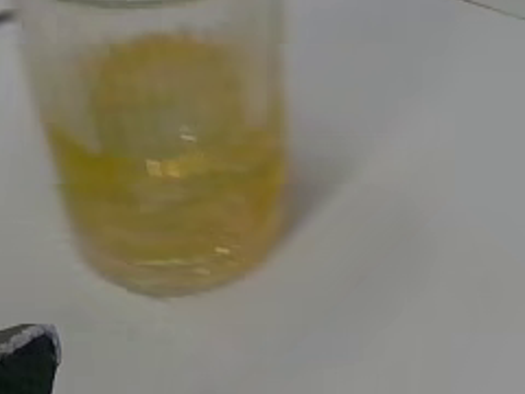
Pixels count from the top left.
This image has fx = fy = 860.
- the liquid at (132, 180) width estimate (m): 0.063
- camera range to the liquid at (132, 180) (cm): 22.5
